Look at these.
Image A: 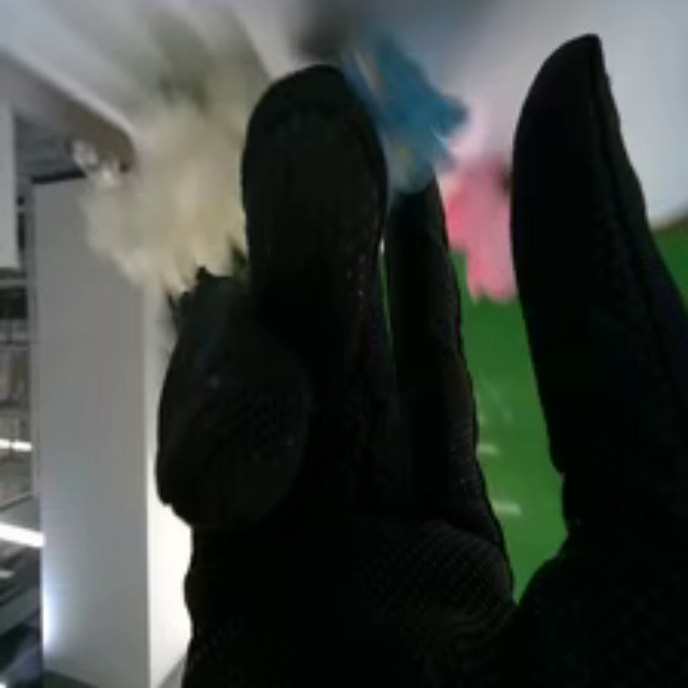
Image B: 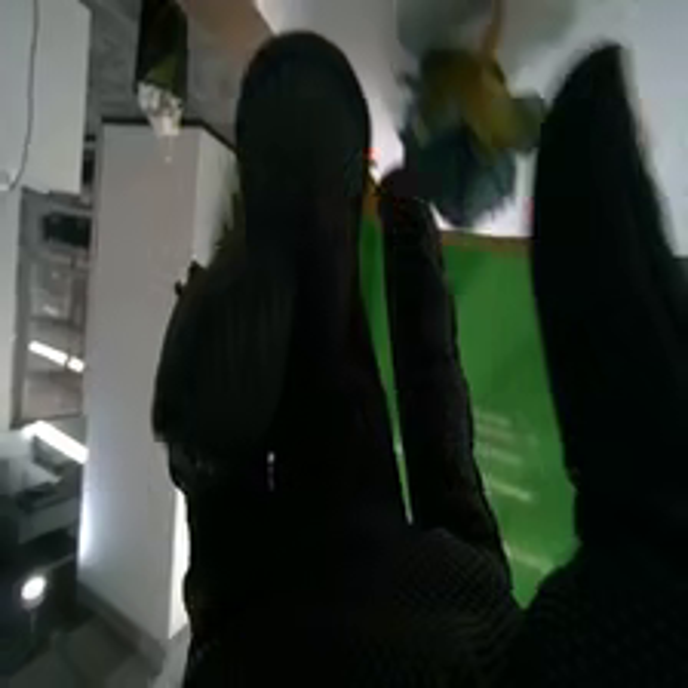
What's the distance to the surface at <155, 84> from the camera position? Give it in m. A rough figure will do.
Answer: 1.6
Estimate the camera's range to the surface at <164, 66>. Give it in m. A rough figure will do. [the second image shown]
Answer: 1.6
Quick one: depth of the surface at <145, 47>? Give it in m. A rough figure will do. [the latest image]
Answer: 1.6
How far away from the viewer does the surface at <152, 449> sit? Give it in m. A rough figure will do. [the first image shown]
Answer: 2.6
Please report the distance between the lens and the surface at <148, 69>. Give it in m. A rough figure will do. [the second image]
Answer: 1.6
